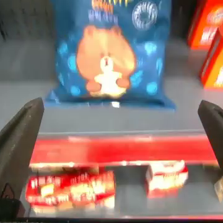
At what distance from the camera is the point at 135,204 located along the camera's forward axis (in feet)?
1.999

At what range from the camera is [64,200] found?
1.799 ft

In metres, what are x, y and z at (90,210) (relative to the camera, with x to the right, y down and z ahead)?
(-0.063, 0.290, 0.593)

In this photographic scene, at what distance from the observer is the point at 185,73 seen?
380 millimetres

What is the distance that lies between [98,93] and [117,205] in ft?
1.447

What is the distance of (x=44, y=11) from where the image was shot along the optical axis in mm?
437

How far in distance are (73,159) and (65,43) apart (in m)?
0.163

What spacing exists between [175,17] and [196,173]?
496 millimetres

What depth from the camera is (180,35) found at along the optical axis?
47.9cm

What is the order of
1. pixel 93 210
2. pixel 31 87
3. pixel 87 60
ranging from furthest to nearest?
pixel 93 210, pixel 31 87, pixel 87 60

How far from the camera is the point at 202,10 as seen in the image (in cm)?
39.5

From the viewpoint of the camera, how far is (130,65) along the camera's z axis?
0.275m

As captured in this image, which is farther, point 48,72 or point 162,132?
point 48,72

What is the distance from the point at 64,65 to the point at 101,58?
54 mm

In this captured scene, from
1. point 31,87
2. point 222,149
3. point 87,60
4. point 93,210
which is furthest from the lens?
point 93,210

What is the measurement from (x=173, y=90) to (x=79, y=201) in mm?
403

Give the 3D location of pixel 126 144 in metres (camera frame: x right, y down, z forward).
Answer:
(0.021, 0.047, 0.286)

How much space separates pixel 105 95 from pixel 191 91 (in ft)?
0.502

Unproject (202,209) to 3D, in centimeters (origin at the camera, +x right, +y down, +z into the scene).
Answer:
(27.3, 29.6, 61.2)

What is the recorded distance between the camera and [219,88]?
34.9cm

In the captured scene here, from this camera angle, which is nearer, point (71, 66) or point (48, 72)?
point (71, 66)

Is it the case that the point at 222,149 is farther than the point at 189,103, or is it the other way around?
the point at 189,103

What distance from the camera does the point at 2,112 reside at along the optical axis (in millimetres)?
317
